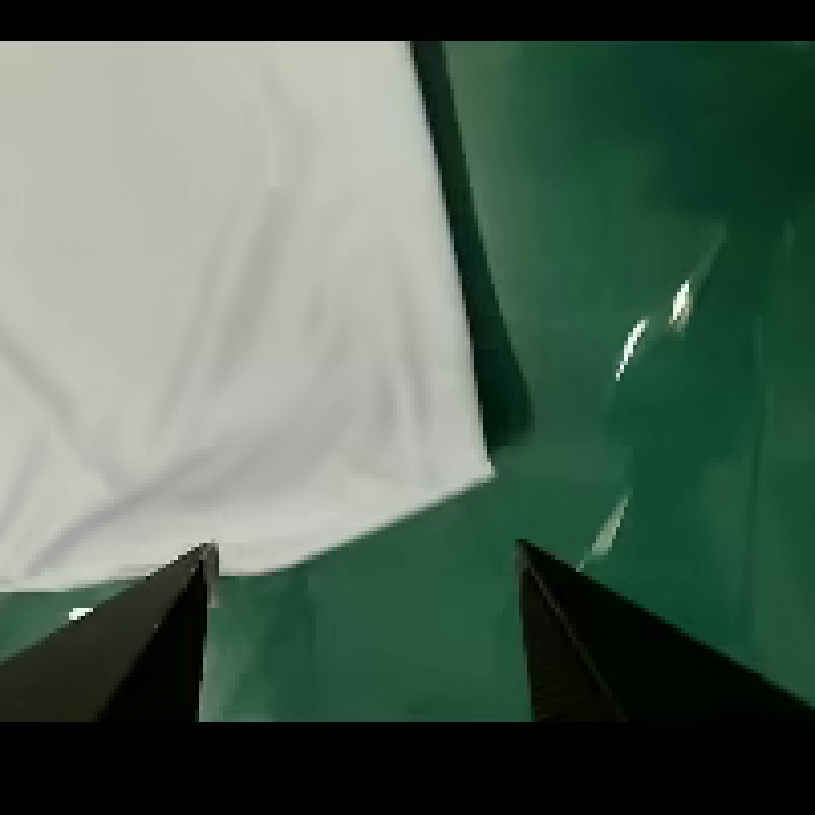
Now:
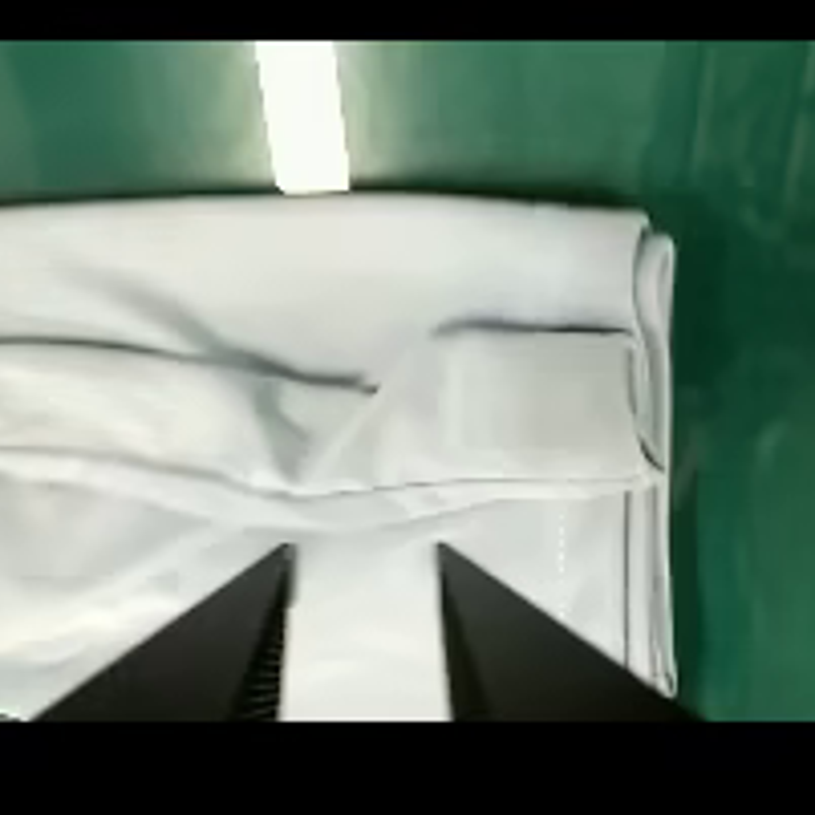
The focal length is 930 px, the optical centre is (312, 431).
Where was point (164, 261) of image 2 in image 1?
out of view
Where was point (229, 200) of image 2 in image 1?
out of view
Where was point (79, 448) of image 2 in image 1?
out of view
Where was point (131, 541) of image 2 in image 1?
out of view
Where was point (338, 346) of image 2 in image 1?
out of view
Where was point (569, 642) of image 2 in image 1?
on the gripper
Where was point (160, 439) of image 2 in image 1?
out of view
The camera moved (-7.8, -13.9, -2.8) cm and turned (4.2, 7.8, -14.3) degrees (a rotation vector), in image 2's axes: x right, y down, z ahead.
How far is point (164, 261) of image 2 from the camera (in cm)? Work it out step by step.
Match in image 1: out of view, so can't triangulate
Depth by eye ≈ 24.0 cm
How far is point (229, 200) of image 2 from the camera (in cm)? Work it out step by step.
Match in image 1: out of view, so can't triangulate
Depth by eye ≈ 22.8 cm
